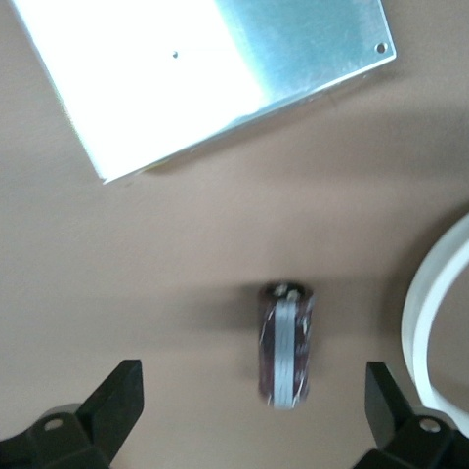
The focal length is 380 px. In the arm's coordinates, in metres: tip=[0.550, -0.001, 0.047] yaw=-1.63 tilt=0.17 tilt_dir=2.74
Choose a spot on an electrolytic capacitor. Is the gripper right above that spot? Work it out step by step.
Electrolytic capacitor: pixel (284, 343)
Where the gripper would land: (260, 345)
Error right in the image ≈ 0.012 m
Error up in the image ≈ 0.003 m
Image right, in the arm's axes = (cos(yaw), sin(yaw)) = (cos(-1.63), sin(-1.63)) = (-0.059, -0.998)
Image up, in the arm's axes = (-sin(yaw), cos(yaw)) = (0.998, -0.059)
Move = error right × image right + error up × image up = 0.012 × (-0.059, -0.998) + 0.003 × (0.998, -0.059) = (0.002, -0.012) m
New position = tip + move = (0.550, -0.001) + (0.002, -0.012) = (0.552, -0.013) m
Length of the move = √(0.002² + (-0.012)²) = 0.012 m
Lined up (within 0.02 m)? 0.012 < 0.02, so yes
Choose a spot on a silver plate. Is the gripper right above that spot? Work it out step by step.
Silver plate: pixel (205, 69)
Where the gripper would land: (260, 345)
Error right in the image ≈ -0.017 m
Error up in the image ≈ 0.129 m
Image right, in the arm's axes = (cos(yaw), sin(yaw)) = (cos(-1.63), sin(-1.63)) = (-0.059, -0.998)
Image up, in the arm's axes = (-sin(yaw), cos(yaw)) = (0.998, -0.059)
Move = error right × image right + error up × image up = -0.017 × (-0.059, -0.998) + 0.129 × (0.998, -0.059) = (0.130, 0.009) m
New position = tip + move = (0.550, -0.001) + (0.130, 0.009) = (0.680, 0.008) m
Length of the move = √(0.130² + 0.009²) = 0.130 m
Lined up (within 0.02 m)? 0.130 ≥ 0.02, so no
